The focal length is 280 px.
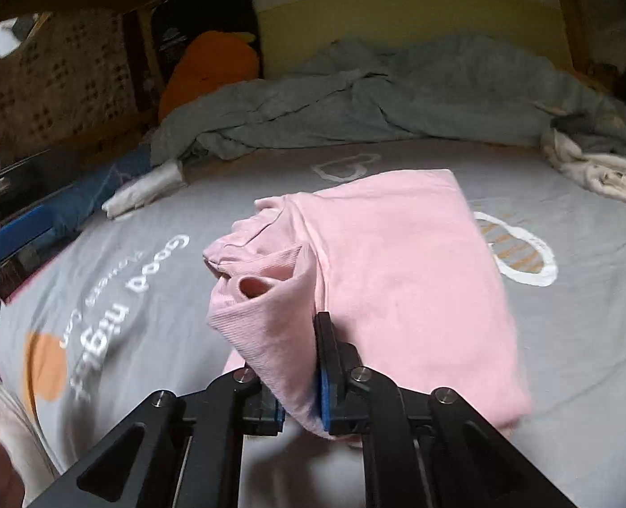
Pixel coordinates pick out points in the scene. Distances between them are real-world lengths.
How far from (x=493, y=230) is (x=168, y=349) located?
0.28m

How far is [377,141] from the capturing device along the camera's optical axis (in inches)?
21.03

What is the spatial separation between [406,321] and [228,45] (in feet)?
3.73

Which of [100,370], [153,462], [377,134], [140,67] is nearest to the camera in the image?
[153,462]

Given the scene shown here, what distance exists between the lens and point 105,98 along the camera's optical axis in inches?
29.62

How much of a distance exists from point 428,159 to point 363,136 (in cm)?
19.7

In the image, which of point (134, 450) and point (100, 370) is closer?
point (134, 450)

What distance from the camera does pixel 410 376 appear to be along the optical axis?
0.350 ft

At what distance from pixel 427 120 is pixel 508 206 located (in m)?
0.33

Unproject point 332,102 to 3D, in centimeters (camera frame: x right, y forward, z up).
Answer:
(5.0, 58.6, 36.2)

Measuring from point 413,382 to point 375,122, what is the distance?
547 millimetres

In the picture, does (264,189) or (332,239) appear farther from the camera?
(264,189)

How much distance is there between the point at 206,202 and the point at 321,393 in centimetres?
36.8

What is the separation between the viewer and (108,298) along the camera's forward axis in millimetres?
217

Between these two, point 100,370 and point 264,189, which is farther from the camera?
point 264,189

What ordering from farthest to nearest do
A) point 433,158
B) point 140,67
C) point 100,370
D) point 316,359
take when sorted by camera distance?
point 140,67
point 433,158
point 100,370
point 316,359

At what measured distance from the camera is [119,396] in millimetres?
130

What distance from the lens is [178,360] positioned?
15.4 centimetres

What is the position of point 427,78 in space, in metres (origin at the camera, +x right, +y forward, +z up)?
(0.340, 0.631, 0.508)

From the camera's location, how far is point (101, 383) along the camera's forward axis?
0.14 meters

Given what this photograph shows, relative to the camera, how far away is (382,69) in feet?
1.90

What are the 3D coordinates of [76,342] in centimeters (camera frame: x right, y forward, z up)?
(-21.1, 17.0, -8.2)

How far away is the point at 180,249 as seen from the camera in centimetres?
27.6
